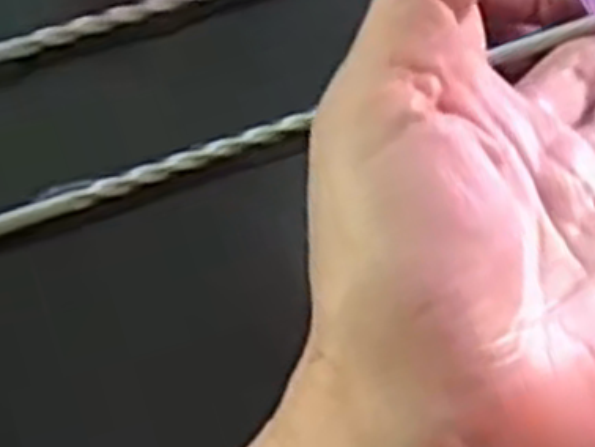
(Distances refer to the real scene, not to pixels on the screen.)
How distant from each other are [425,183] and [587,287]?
4.5 centimetres

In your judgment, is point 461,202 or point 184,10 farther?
point 184,10

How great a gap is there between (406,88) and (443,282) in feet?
0.13

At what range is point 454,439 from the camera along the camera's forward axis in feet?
0.69

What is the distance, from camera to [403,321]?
209 millimetres

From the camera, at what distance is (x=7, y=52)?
0.32 meters

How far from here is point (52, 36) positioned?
325 millimetres

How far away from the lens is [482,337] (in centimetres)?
21.2

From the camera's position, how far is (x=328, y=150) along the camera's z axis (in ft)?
0.75

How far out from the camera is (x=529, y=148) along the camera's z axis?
0.840 feet

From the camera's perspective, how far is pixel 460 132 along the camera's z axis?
227 millimetres

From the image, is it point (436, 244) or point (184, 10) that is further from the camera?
point (184, 10)

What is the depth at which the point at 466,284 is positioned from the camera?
0.698ft

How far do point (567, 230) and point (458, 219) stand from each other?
0.133 feet

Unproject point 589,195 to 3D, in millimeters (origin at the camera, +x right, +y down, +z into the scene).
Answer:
(63, -6, 254)

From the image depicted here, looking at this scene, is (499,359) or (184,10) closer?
(499,359)

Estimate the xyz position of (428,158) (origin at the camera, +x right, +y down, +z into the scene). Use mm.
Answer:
(24, -12, 219)

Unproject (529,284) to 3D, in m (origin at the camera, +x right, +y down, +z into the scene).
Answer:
(0.045, 0.012, 0.231)

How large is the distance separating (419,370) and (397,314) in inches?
0.42

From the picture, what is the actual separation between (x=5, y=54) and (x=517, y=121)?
0.466ft

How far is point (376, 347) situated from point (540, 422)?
0.112ft
